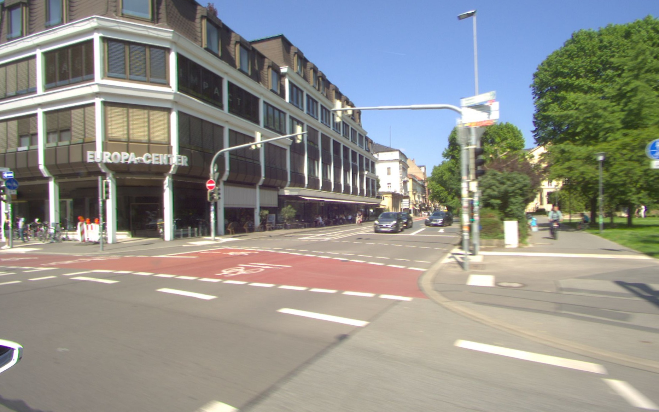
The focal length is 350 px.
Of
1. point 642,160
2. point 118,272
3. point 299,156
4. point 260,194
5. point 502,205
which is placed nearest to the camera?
point 118,272

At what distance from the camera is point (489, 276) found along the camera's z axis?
8.44 m

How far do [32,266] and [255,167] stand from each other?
18027mm

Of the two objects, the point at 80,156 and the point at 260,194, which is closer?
the point at 80,156

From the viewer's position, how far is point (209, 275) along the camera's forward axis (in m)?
8.45

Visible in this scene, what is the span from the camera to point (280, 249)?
1421 cm

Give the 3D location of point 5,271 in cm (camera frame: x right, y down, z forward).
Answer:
(-891, 172, 954)

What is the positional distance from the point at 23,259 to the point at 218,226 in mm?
12242

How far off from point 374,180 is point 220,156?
45792mm

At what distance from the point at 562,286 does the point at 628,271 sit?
9.31 ft

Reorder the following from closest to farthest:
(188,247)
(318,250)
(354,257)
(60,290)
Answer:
(60,290)
(354,257)
(318,250)
(188,247)

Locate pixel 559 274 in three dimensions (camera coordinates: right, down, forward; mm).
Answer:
(5659, 1621, 8500)

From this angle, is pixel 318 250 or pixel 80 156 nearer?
pixel 318 250

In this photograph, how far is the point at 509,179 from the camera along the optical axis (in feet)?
52.0

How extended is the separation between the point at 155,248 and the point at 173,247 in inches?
31.9

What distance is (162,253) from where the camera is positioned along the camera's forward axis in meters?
13.9

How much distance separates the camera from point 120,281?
7.59 meters

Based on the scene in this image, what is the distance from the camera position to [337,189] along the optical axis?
4626 centimetres

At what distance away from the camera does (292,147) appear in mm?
33915

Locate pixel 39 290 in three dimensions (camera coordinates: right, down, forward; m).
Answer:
(-5.67, 1.58, 6.77)

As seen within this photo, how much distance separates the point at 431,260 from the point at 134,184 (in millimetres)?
19526

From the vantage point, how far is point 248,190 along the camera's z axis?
27.7 meters
